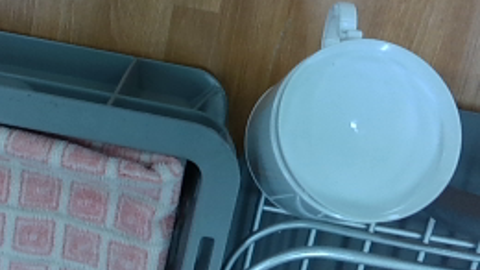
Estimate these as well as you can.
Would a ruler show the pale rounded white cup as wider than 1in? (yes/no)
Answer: Yes
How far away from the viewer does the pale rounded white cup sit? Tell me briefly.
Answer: Maybe 8.3in.
